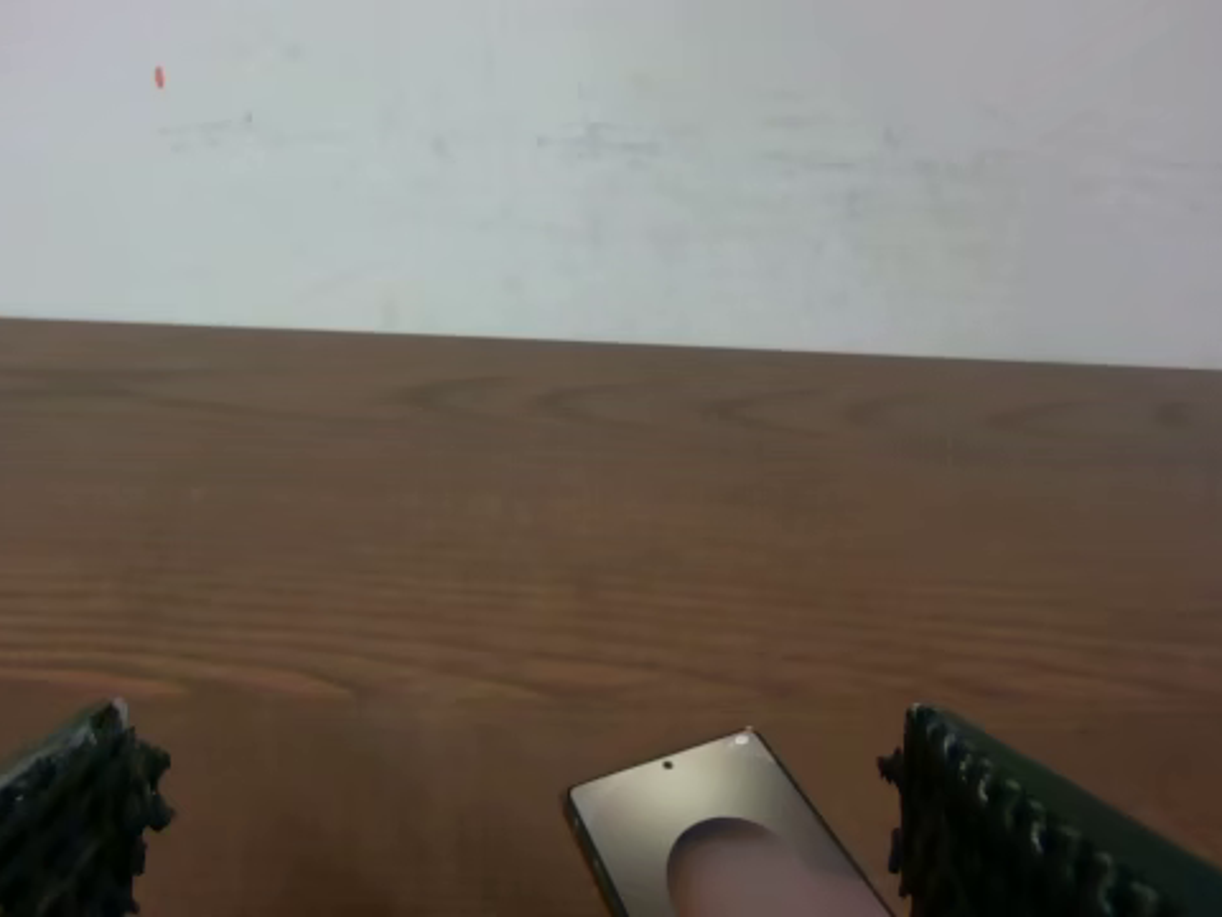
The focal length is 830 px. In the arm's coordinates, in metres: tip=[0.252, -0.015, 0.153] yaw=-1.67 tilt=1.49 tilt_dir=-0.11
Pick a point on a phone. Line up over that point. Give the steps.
Phone: pixel (703, 836)
Spot straight below the gripper: below the picture
Error right in the picture ≈ 0.065 m
Error up in the picture ≈ 0.102 m
Picture right, in the arm's axes = (cos(yaw), sin(yaw)) = (cos(-1.67), sin(-1.67)) = (-0.099, -0.995)
Picture up, in the arm's axes = (-sin(yaw), cos(yaw)) = (0.995, -0.099)
Move = error right × picture right + error up × picture up = 0.065 × (-0.099, -0.995) + 0.102 × (0.995, -0.099) = (0.095, -0.075) m
New position = tip + move = (0.252, -0.015) + (0.095, -0.075) = (0.347, -0.090) m
Length of the move = √(0.095² + (-0.075)²) = 0.121 m
Lined up before the move (within 0.02 m)? 0.121 ≥ 0.02, so no
